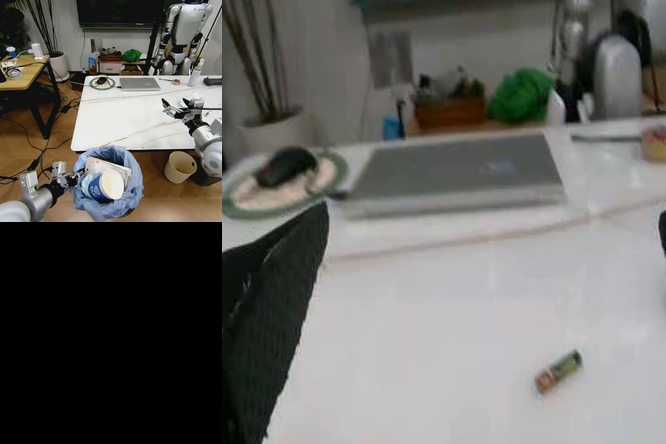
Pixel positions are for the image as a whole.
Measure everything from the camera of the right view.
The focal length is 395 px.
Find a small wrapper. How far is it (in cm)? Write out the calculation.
Location: (559, 370)
Edges: (535, 388), (580, 354)
Apparent size = sqrt((580 - 535)**2 + (388 - 354)**2) = 56 px
Actual size ~ 4.6 cm
Depth = focal length * actual size / apparent size = 395 * 4.6 / 56 = 32.4 cm
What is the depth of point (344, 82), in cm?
238.7
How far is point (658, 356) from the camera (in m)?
0.324
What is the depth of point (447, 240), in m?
0.493
